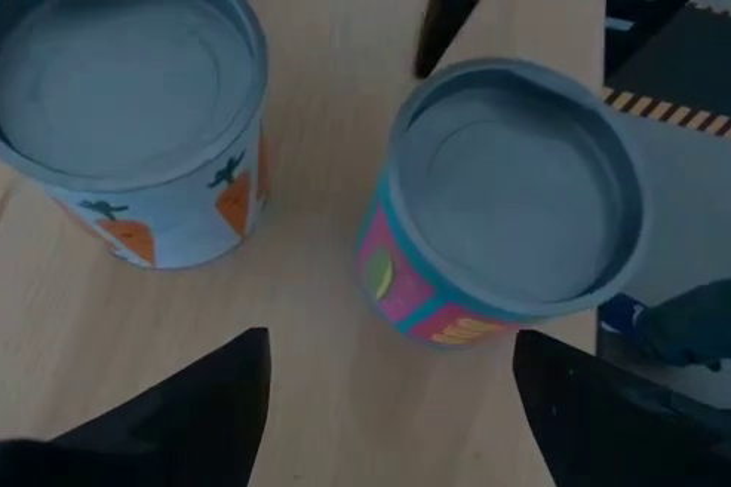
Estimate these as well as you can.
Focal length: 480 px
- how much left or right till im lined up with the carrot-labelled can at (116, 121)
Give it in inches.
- Left 2.5 in.
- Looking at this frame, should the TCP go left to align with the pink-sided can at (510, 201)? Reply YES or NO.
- NO.
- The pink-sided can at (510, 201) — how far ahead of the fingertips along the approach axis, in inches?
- 0.9 in.
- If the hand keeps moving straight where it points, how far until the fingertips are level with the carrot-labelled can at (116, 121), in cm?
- 1.7 cm.
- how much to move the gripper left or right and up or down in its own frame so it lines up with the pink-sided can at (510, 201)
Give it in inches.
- Right 1.1 in, up 1.2 in.
